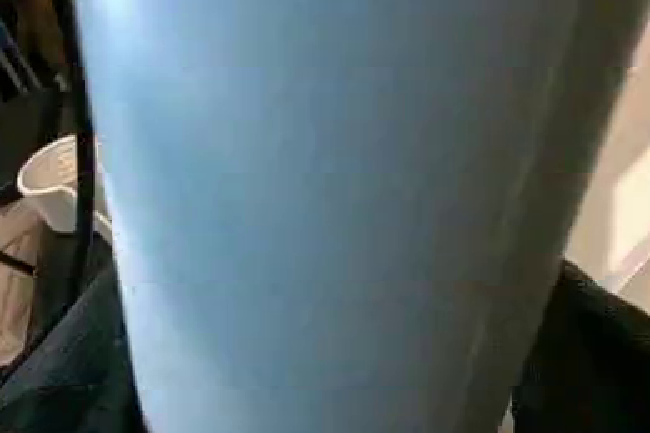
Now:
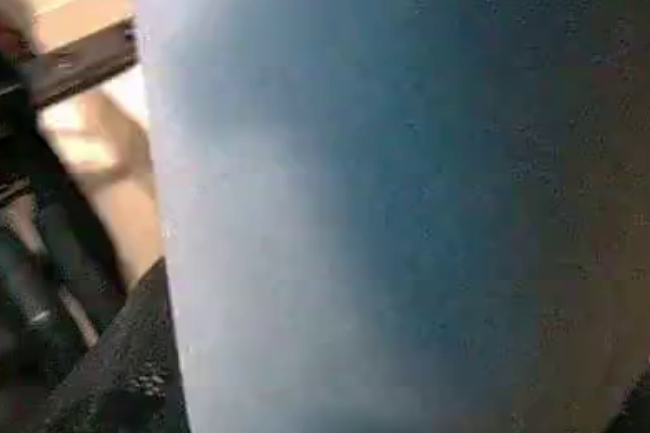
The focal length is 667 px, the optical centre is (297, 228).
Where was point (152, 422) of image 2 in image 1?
on the gripper
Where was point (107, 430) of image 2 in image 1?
on the gripper
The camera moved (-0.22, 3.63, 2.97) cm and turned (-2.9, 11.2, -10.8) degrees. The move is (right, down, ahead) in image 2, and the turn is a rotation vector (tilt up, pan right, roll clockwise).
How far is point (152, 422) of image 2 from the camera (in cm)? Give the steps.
Same point in image 1: it moves with the camera, so can't triangulate
Depth by eye ~ 7.1 cm
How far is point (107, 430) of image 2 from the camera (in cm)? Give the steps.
Same point in image 1: it moves with the camera, so can't triangulate
Depth by eye ~ 6.9 cm
